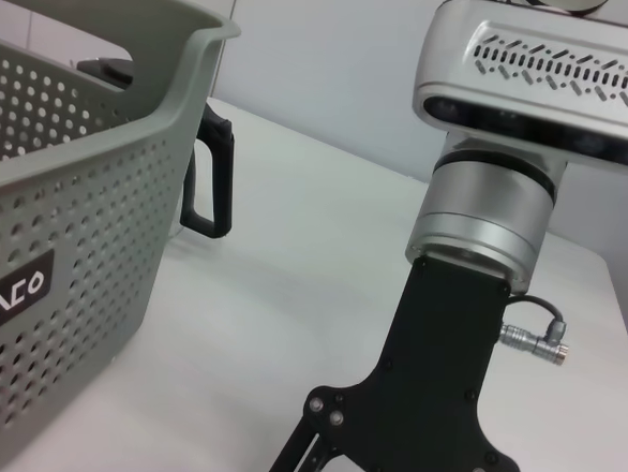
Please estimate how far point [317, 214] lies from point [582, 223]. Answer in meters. 0.385
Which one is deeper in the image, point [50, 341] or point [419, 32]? point [419, 32]
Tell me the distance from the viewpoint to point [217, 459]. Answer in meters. 0.334
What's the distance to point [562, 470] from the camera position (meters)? 0.425
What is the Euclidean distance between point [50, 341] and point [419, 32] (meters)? 0.689
